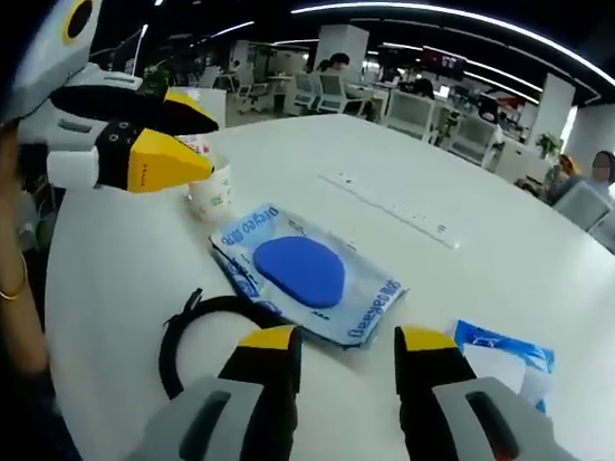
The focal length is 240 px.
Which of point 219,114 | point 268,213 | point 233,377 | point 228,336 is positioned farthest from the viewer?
point 219,114

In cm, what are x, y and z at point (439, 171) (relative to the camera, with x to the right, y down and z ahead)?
(36.7, -16.8, 57.8)

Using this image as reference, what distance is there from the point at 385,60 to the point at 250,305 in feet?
14.414

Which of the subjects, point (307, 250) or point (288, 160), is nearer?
point (307, 250)

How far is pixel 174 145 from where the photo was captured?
0.102 metres

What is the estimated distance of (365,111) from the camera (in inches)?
124.63

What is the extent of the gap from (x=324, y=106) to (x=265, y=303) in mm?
3538

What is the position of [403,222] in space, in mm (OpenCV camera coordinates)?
(156, -12, 365)

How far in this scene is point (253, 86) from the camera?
12.622 ft

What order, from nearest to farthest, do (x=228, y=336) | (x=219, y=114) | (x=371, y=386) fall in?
(x=371, y=386) → (x=228, y=336) → (x=219, y=114)

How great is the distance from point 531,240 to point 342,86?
325.4 cm

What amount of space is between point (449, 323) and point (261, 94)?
4.710 metres

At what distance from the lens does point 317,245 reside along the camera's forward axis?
0.907 ft

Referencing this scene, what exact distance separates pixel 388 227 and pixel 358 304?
6.69 inches

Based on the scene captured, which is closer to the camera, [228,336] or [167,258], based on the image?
[228,336]

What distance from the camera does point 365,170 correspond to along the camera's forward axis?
20.27 inches

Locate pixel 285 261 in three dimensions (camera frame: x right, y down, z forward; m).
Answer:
(-0.025, 0.034, 0.259)

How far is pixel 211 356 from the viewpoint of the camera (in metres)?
0.182

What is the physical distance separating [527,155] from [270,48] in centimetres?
543.2

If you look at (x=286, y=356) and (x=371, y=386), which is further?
(x=371, y=386)

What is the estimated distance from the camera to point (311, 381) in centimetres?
17.3

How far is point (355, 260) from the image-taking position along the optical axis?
261 mm

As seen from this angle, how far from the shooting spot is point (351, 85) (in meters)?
2.863
